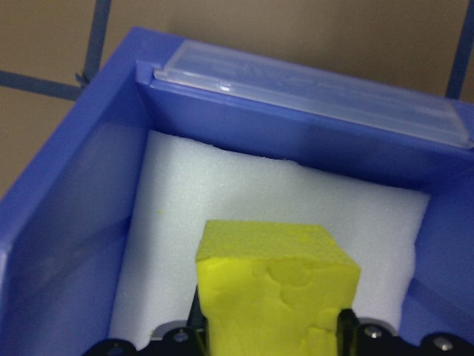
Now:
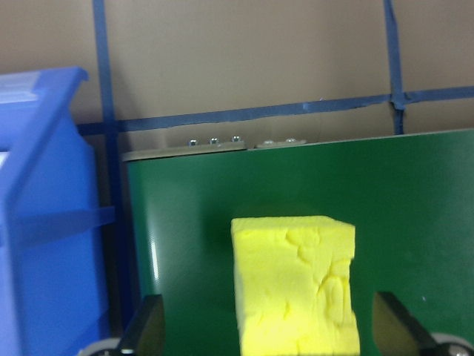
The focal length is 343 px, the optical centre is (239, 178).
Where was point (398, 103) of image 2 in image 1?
out of view
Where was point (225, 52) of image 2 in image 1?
out of view
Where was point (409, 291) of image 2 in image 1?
out of view
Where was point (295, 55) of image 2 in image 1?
out of view
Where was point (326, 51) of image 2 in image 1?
out of view
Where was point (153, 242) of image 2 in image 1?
out of view
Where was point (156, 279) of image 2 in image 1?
out of view
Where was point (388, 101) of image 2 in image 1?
out of view
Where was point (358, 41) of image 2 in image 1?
out of view
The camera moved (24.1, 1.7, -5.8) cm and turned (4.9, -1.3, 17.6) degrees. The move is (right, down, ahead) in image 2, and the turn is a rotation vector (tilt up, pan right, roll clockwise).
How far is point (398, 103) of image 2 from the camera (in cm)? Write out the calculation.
In image 1: out of view, so can't triangulate
Estimated depth ~ 28.2 cm
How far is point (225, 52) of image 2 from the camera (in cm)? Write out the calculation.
In image 1: out of view, so can't triangulate
Estimated depth ~ 28.4 cm
